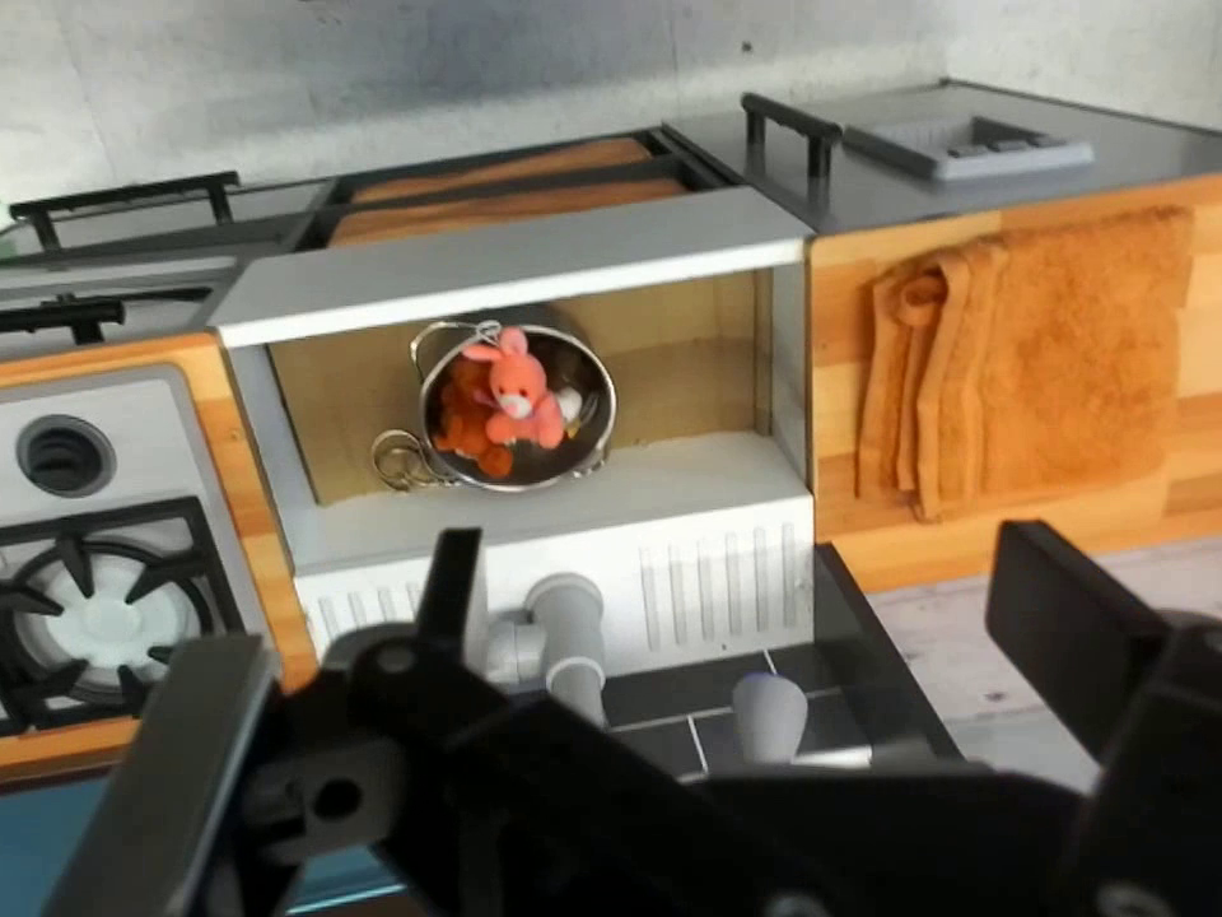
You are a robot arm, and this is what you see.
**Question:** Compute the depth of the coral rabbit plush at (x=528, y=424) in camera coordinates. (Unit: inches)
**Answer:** 22.7 in from the camera.

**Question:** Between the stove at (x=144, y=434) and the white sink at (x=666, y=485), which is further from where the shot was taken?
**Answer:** The white sink sits farther back.

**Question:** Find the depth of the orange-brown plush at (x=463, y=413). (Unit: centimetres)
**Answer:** About 58.7 cm.

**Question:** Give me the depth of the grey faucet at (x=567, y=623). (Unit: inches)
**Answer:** About 21.7 in from the camera.

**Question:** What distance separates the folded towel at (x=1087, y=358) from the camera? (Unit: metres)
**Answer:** About 0.539 m from the camera.

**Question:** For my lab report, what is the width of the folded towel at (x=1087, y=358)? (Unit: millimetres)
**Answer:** Just about 184 mm.

